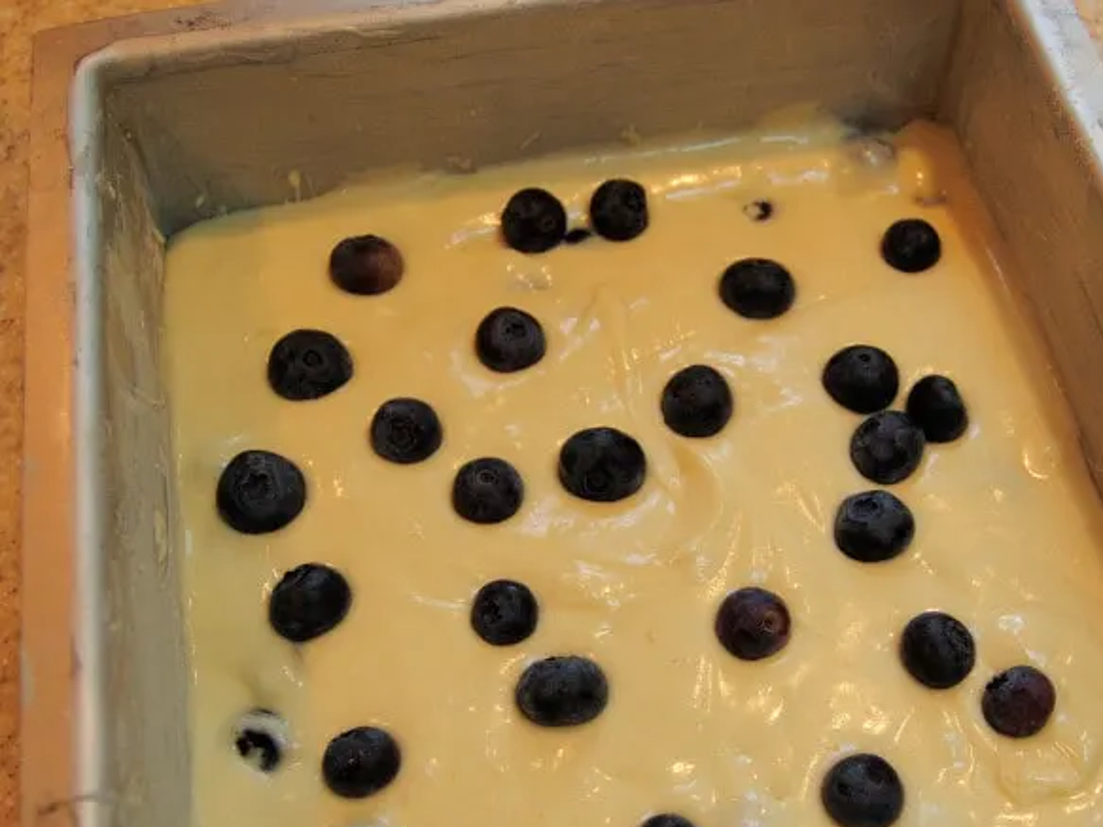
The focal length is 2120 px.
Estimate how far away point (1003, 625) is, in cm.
42.8
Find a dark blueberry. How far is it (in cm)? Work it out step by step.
Pixel: (562, 691)
Opposite edges: (515, 695), (606, 687)
Apparent size = sqrt((606 - 515)**2 + (695 - 687)**2) = 91 px
Real size ~ 1.8 cm
Distance = focal length * real size / apparent size = 2120 * 1.8 / 91 = 41.9 cm
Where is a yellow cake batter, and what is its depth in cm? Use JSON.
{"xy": [642, 561], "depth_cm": 43.4}
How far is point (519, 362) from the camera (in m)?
0.46
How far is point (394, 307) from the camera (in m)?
0.46
